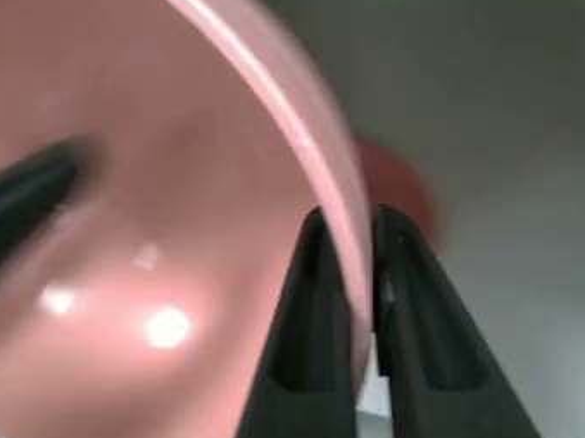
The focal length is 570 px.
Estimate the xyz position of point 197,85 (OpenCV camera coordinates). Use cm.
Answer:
(-2.3, -3.2, 13.9)

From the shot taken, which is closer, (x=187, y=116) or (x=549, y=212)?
(x=187, y=116)

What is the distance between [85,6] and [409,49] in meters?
0.36

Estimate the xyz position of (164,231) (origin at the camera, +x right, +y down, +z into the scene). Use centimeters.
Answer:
(-3.7, 0.4, 16.6)

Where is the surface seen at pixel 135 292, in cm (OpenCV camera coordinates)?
(-4.7, 2.2, 17.2)

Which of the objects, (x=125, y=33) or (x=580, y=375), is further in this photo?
(x=580, y=375)

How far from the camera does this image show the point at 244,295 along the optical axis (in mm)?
154

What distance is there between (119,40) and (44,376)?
0.323 ft

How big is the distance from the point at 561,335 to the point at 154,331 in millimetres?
222

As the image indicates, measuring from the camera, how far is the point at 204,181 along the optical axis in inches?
6.08

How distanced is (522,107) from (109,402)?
13.44 inches

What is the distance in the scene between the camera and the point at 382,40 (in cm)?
46.0

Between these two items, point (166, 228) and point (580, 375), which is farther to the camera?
point (580, 375)

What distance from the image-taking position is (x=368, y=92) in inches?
16.83

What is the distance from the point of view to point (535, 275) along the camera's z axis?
31.4 cm

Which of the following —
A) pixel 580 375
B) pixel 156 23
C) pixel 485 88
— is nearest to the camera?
pixel 156 23

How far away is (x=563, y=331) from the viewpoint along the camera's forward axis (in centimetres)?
29.1

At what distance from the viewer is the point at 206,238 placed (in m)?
0.16

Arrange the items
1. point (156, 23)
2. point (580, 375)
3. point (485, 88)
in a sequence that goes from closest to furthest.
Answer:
point (156, 23)
point (580, 375)
point (485, 88)

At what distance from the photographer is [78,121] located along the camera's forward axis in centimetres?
15.9

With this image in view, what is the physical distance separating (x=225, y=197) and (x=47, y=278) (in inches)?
2.57

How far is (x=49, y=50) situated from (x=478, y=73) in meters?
0.35

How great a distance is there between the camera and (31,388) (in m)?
0.16
